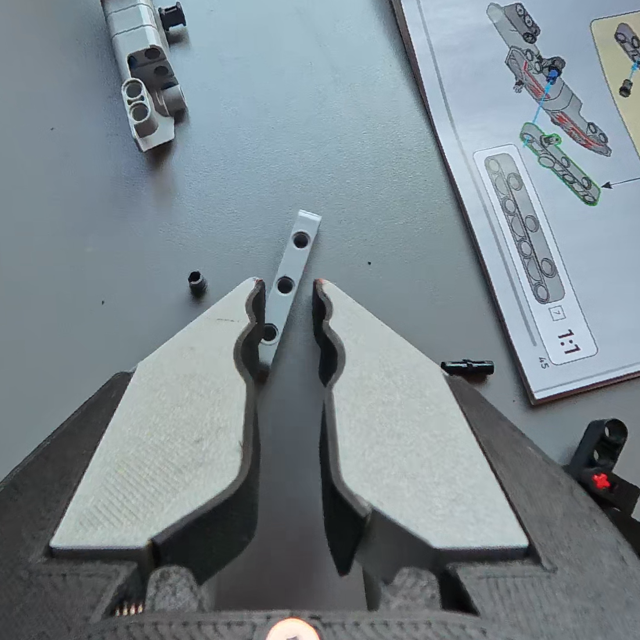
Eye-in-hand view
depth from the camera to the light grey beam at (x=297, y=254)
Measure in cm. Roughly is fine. approx. 15 cm
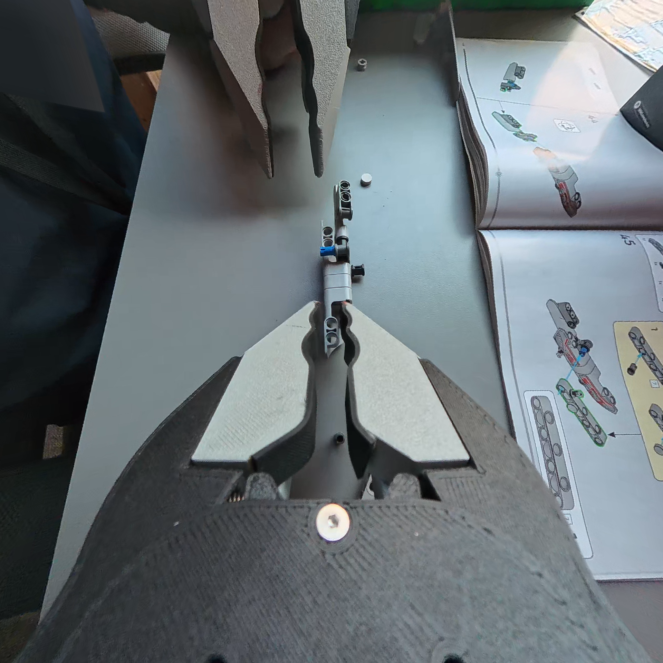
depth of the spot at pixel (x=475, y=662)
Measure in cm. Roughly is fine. approx. 4 cm
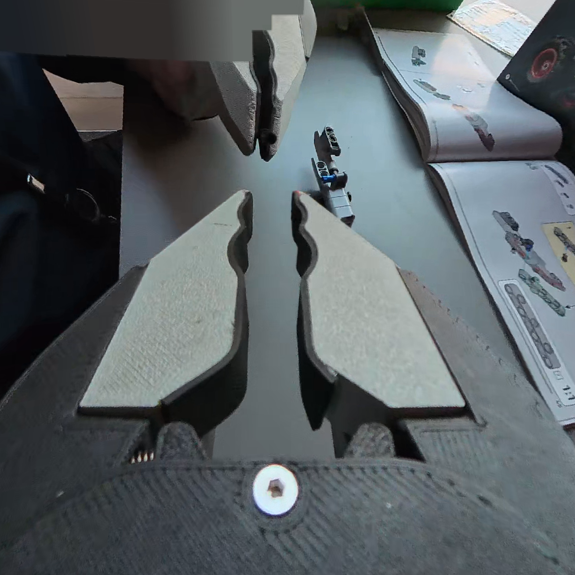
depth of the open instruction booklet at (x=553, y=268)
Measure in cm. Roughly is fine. approx. 28 cm
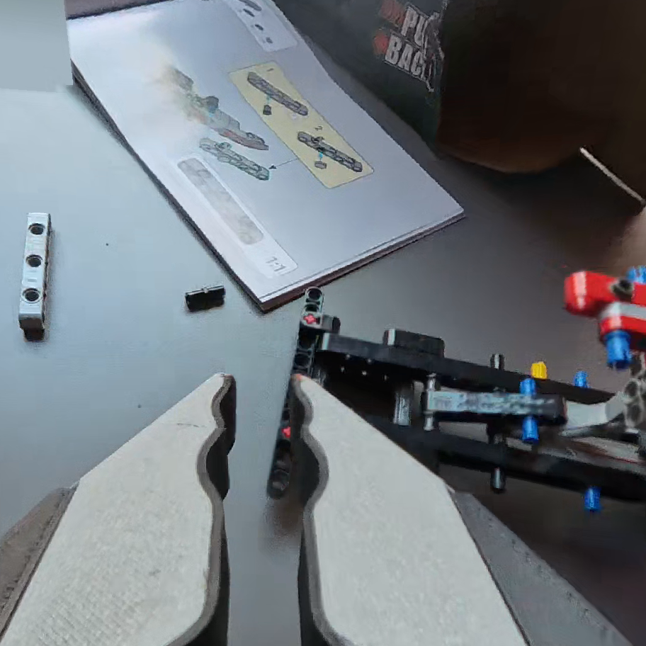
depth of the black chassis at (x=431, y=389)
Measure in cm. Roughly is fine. approx. 21 cm
